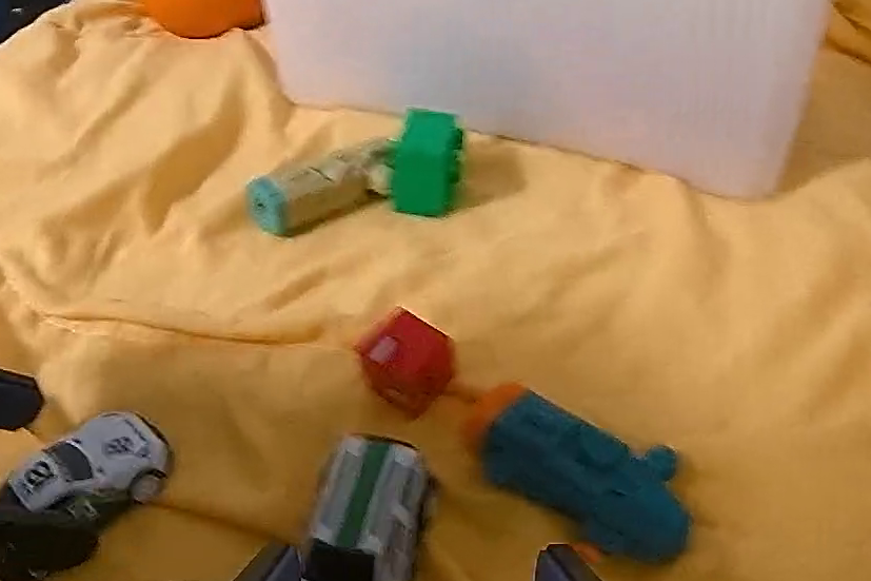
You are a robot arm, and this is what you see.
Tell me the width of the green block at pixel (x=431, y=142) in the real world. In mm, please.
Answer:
Around 25 mm
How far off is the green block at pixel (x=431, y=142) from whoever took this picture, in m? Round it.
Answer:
Around 0.28 m
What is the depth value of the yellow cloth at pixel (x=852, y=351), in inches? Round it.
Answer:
Around 9 in
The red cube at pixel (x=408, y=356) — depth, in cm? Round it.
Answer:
Around 22 cm
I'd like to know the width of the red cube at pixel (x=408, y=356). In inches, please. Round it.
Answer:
Around 1 in
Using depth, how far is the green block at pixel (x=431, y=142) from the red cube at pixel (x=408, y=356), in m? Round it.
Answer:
Around 0.10 m
